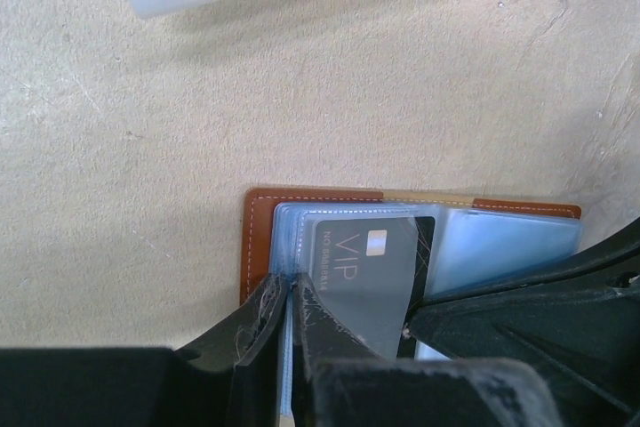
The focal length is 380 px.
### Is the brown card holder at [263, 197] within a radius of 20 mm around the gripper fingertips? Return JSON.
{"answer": false}

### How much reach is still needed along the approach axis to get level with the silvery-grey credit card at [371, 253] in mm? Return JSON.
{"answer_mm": 13}

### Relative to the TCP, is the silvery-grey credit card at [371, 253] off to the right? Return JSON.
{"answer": true}

